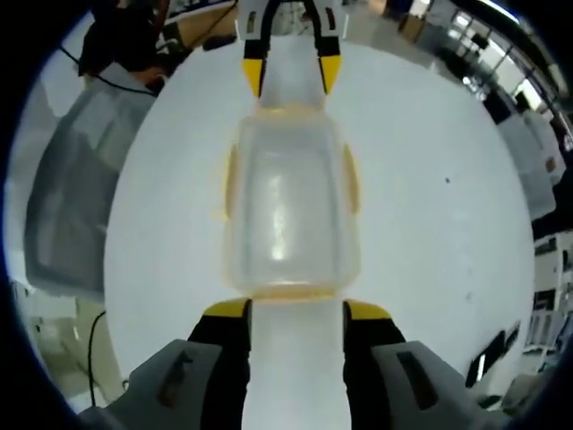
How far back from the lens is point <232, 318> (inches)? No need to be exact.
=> 3 inches
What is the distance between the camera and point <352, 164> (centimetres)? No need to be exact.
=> 25 centimetres
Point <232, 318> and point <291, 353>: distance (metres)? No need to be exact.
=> 0.15 metres
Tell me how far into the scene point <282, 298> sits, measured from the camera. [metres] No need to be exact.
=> 0.20 metres
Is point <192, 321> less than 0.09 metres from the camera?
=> no
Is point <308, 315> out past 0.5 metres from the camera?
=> no
